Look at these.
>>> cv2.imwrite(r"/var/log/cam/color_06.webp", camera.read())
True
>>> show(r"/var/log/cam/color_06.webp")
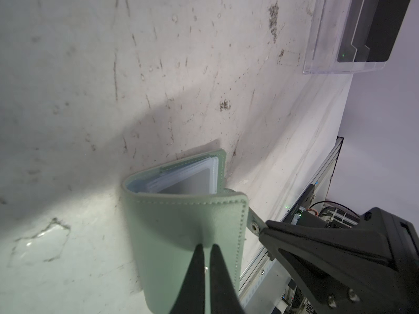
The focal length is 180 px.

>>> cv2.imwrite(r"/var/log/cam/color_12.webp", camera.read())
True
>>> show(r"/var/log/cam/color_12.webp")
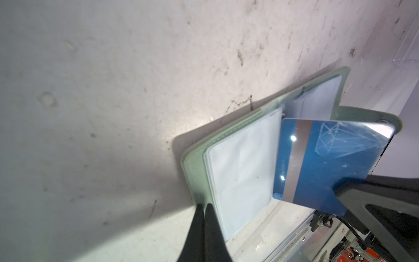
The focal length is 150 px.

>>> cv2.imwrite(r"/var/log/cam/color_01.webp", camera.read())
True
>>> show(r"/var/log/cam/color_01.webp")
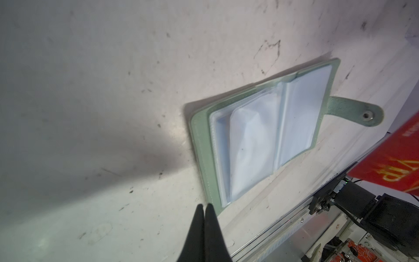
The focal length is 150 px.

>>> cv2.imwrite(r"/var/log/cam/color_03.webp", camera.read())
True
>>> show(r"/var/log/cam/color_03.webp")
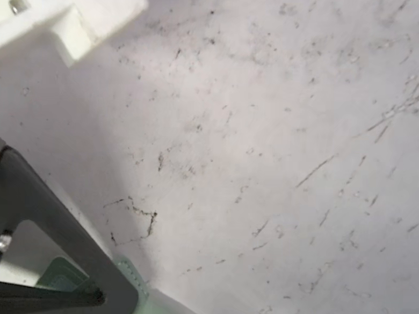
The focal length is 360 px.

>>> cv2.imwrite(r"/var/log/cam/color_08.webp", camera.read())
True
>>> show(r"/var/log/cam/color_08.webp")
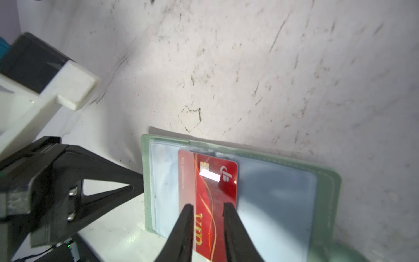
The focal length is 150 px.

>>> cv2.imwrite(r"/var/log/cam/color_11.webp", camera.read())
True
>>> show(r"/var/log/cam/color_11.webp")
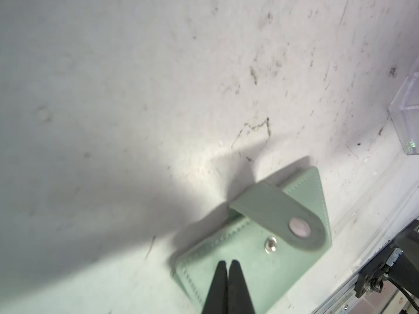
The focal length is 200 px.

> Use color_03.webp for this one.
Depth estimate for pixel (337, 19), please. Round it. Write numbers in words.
nineteen centimetres
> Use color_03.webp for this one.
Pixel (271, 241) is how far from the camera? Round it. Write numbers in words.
seventeen centimetres
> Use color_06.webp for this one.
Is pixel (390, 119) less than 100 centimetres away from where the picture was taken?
yes
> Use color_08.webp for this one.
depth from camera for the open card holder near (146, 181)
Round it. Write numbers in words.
sixteen centimetres
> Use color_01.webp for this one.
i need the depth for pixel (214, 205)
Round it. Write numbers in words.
fourteen centimetres
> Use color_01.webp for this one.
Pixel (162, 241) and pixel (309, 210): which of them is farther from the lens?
pixel (309, 210)
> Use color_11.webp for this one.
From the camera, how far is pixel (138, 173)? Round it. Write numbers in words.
eight centimetres
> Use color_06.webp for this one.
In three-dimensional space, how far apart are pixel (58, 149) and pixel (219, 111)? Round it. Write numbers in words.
ten centimetres
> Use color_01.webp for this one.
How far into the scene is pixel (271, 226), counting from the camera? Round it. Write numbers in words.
twenty-seven centimetres
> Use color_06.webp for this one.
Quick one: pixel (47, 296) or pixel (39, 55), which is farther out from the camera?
pixel (47, 296)
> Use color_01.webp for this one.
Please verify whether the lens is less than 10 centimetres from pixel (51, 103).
yes
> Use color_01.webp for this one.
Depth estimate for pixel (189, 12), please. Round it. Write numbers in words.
seven centimetres
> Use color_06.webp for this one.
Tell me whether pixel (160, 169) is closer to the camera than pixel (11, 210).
no
